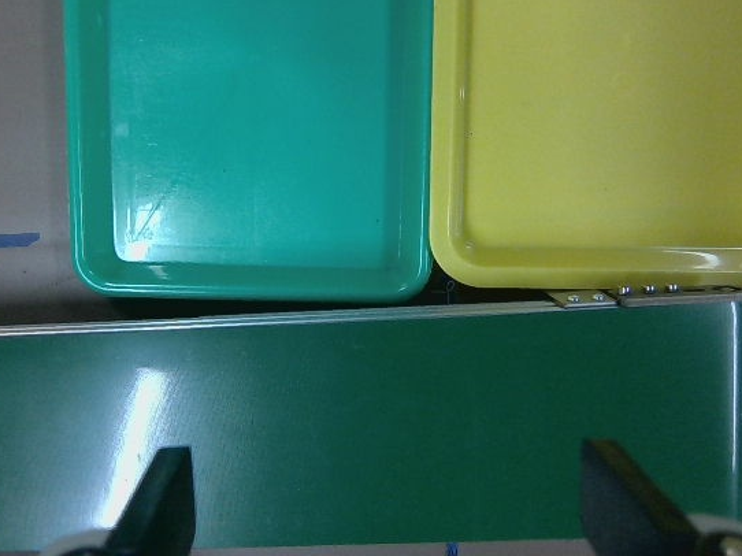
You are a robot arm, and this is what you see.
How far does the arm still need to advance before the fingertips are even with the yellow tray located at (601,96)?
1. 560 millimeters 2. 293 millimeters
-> 2. 293 millimeters
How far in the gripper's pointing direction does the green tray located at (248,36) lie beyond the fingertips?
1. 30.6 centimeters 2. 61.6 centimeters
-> 1. 30.6 centimeters
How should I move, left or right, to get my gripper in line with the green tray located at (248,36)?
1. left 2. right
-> 1. left
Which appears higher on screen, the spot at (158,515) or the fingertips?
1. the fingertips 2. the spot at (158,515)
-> 1. the fingertips
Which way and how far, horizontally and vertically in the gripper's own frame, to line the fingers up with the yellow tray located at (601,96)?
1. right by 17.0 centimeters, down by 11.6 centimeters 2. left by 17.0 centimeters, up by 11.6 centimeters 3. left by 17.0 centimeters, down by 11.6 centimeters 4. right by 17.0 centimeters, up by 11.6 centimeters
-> 4. right by 17.0 centimeters, up by 11.6 centimeters
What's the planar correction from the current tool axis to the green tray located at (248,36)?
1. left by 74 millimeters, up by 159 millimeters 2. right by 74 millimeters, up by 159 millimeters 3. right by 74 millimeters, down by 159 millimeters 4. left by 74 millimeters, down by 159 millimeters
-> 1. left by 74 millimeters, up by 159 millimeters
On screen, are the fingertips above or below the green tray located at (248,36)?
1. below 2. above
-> 1. below
